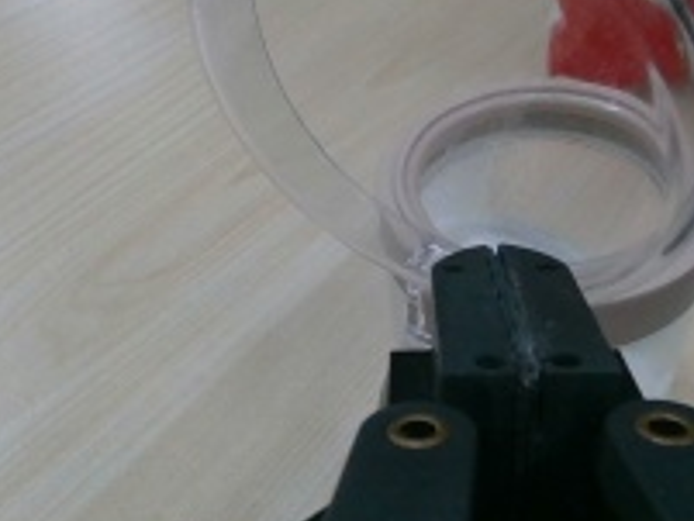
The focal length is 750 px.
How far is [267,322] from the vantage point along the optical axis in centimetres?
27.1

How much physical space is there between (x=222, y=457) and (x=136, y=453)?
0.090ft

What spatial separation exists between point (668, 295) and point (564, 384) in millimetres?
72

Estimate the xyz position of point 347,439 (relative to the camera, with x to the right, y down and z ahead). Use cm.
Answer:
(0.1, 5.6, 23.4)

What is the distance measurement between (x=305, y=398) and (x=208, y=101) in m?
0.184

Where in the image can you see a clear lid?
[464,67]

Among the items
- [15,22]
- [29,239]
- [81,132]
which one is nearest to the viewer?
[29,239]

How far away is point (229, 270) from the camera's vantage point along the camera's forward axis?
29.1 cm

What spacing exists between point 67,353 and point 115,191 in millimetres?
86

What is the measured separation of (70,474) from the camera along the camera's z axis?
239 millimetres

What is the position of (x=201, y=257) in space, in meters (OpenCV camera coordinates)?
(-0.055, -0.001, 0.298)

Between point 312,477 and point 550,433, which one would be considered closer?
point 550,433

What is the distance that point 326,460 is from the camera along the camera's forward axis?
0.757 ft

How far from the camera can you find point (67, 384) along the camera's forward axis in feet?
0.863

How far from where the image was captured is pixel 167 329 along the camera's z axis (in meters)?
0.274

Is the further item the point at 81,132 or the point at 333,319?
the point at 81,132

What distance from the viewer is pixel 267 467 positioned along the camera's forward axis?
23.2 centimetres

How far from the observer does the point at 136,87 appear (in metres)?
0.391
